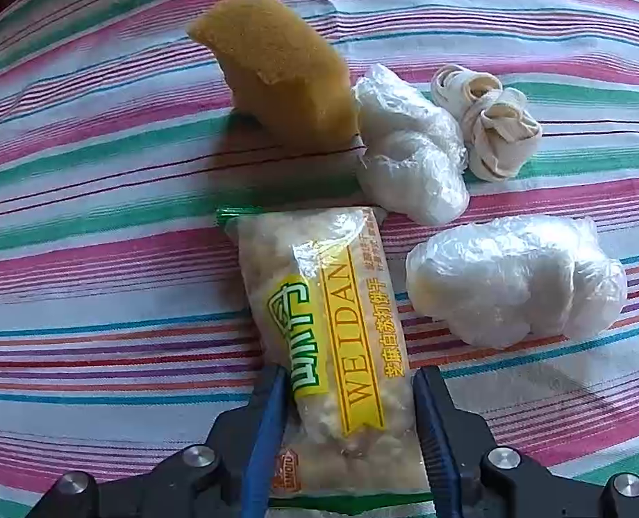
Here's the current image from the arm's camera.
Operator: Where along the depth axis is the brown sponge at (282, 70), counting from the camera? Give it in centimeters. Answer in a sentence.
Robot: Measured from the camera, the brown sponge at (282, 70) is 13.8 cm away.
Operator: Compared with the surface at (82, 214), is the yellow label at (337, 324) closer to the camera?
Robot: yes
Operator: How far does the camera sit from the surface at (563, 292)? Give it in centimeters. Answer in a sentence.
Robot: The surface at (563, 292) has a depth from the camera of 11.2 cm.
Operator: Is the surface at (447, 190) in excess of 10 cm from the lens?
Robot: yes
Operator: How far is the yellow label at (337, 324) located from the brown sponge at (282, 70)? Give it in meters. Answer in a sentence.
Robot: The vector from the yellow label at (337, 324) to the brown sponge at (282, 70) has a length of 0.088 m.
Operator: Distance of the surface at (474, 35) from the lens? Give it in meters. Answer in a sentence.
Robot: The surface at (474, 35) appears at a camera distance of 0.210 m.
